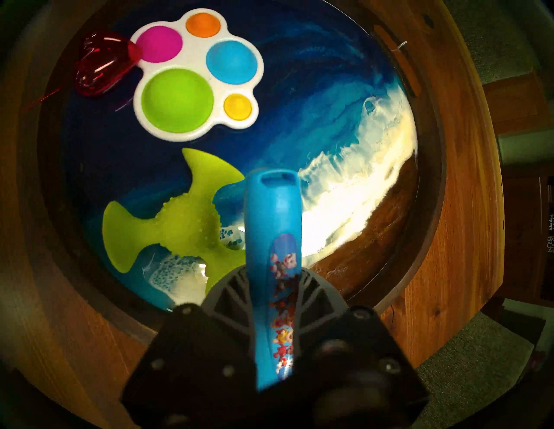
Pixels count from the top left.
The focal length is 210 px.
Prompt: The surface at (x=393, y=272) — depth?
(a) 11.8 centimeters
(b) 45.5 centimeters
(c) 23.2 centimeters
Response: (c) 23.2 centimeters

Prompt: Roughly how far is the surface at (x=461, y=201) from the surface at (x=393, y=272) in the actual scene?
(a) 86.3 centimeters
(b) 45.0 centimeters
(c) 23.5 centimeters
Response: (c) 23.5 centimeters

Prompt: Work out how far the surface at (x=461, y=201) is from the camera's viewpoint.
(a) 10.7 centimeters
(b) 32.7 centimeters
(c) 6.1 centimeters
(d) 18.7 centimeters
Response: (b) 32.7 centimeters

Prompt: Looking at this photo, what's the depth of the surface at (x=372, y=189)?
(a) 37.4 centimeters
(b) 57.9 centimeters
(c) 24.2 centimeters
(d) 15.6 centimeters
Response: (c) 24.2 centimeters

